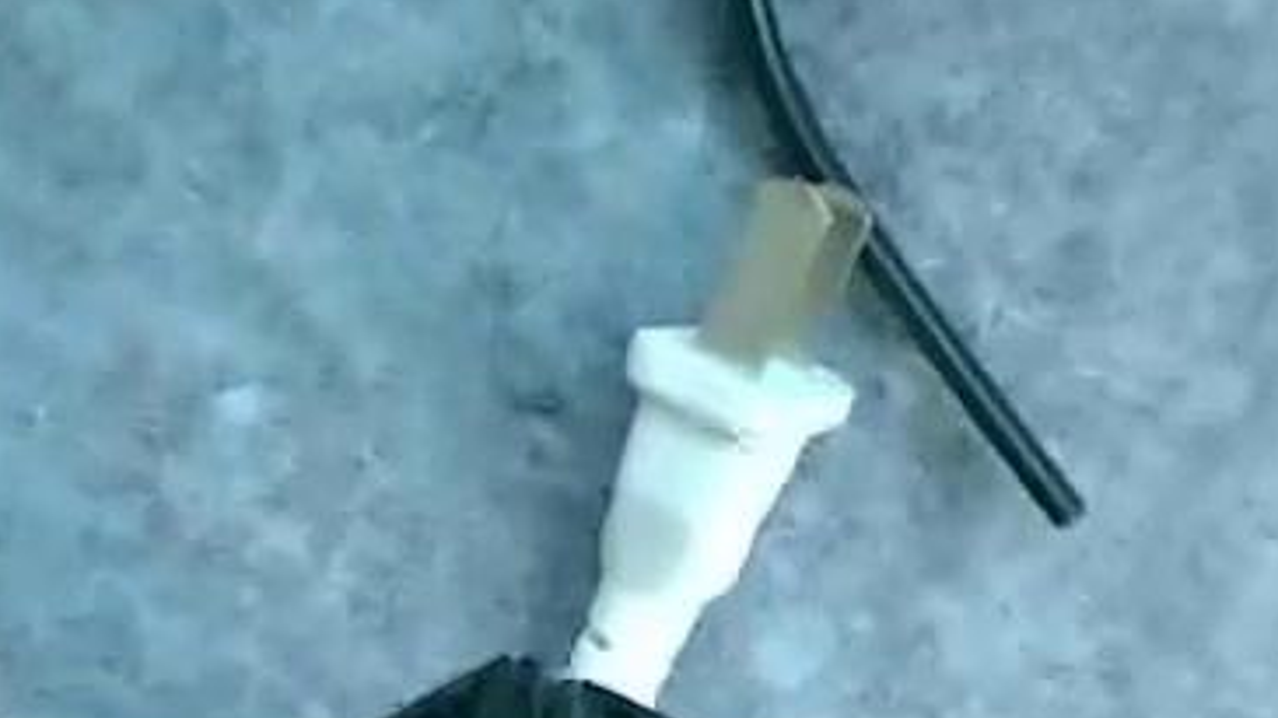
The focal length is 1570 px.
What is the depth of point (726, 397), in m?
0.132
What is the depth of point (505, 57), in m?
0.138
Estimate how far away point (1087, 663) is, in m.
0.153
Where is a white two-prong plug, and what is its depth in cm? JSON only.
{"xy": [698, 467], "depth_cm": 13.6}
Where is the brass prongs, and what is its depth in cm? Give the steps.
Position in the image: (786, 264)
Opposite edges: (747, 366), (825, 186)
Apparent size = √((825 − 747)² + (366 − 186)²) = 196 px
Real size ≈ 1.7 cm
Distance = focal length × real size / apparent size = 1570 × 1.7 / 196 = 13.6 cm
